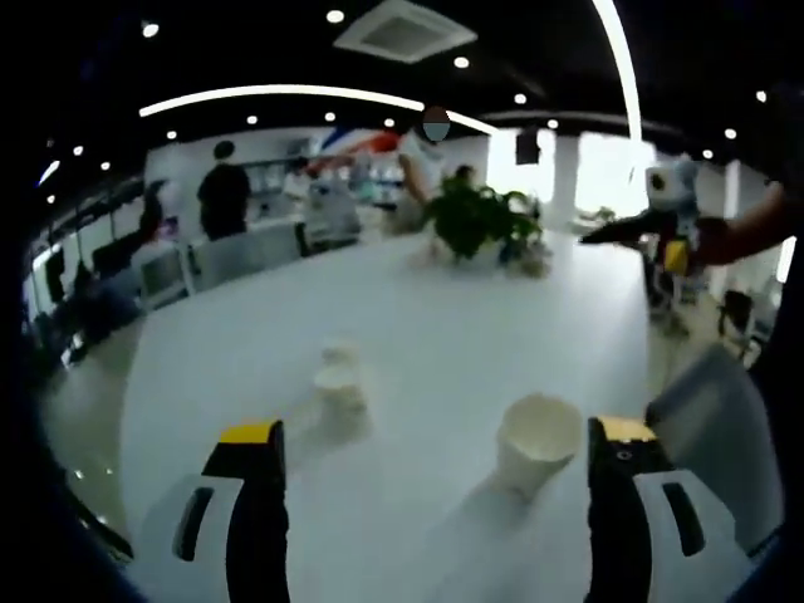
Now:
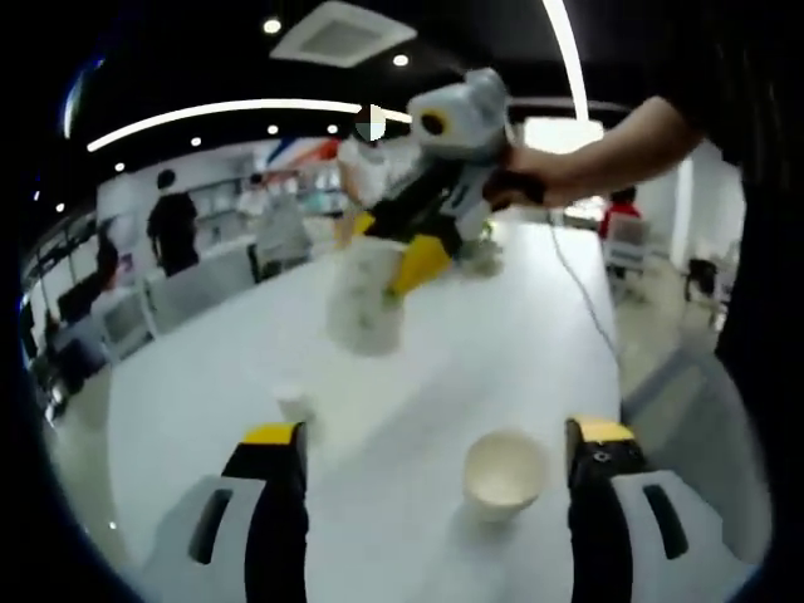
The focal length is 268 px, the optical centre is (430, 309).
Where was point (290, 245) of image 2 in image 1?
[339, 228]
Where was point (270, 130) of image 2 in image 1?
[328, 117]
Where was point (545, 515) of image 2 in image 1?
[569, 499]
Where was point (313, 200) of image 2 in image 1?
[366, 189]
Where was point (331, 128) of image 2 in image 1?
[387, 122]
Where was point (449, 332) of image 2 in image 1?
[493, 320]
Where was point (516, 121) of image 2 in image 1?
[572, 134]
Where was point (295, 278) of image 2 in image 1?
[343, 257]
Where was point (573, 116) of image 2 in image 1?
[627, 135]
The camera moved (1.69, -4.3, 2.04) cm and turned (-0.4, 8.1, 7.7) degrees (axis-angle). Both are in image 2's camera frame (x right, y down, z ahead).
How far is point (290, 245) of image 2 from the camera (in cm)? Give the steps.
Same point in image 1: (339, 228)
Lens distortion: too large to triangulate
Depth by eye ≈ 215.1 cm
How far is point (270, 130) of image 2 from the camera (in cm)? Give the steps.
Same point in image 1: (328, 117)
Lens distortion: too large to triangulate
Depth by eye ≈ 354.6 cm
